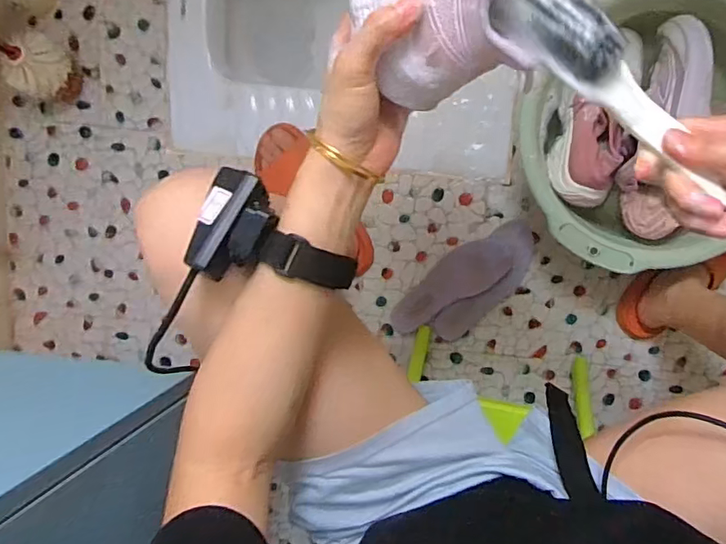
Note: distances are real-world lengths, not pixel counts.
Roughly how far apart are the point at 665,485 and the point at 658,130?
1.027 ft

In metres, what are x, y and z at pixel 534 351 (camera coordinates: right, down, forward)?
(0.271, 0.125, 0.779)

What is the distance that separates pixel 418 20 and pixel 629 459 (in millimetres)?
416

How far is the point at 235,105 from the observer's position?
0.823 m

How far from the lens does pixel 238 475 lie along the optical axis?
0.340 meters

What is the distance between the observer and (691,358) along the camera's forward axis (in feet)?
2.357

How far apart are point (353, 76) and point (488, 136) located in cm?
48.2

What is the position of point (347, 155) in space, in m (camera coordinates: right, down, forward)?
(-0.007, -0.074, 0.339)

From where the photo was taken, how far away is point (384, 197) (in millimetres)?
788

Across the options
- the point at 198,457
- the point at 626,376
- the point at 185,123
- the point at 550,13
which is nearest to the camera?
the point at 550,13

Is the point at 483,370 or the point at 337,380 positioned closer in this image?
the point at 337,380

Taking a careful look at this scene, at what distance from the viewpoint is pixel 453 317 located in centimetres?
80.1

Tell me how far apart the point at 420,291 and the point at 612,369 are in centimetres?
32.1

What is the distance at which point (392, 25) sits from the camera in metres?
0.301

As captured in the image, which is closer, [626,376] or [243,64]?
[626,376]

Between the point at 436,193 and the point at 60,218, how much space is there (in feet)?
1.924

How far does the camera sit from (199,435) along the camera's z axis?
34.8 cm

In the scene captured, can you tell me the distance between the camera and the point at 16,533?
414mm

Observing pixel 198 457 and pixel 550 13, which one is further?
pixel 198 457

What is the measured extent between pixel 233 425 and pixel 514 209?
545mm

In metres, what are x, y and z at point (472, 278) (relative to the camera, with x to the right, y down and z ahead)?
(0.173, 0.010, 0.785)

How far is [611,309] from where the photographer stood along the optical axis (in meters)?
0.742

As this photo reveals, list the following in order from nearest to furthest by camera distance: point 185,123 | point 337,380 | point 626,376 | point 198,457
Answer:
1. point 198,457
2. point 337,380
3. point 626,376
4. point 185,123
